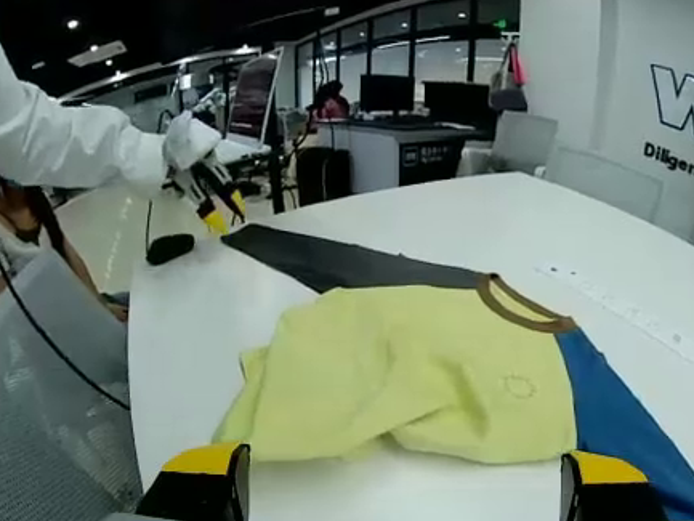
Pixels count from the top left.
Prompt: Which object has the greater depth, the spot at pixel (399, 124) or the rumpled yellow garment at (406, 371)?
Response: The spot at pixel (399, 124)

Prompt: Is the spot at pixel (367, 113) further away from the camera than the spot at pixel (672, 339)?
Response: Yes

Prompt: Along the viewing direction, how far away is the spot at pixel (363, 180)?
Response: 2.52 m

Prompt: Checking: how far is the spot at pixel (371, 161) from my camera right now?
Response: 2.38 m

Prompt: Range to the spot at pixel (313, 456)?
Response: 0.20 m

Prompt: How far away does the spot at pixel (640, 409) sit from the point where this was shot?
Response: 0.21 m

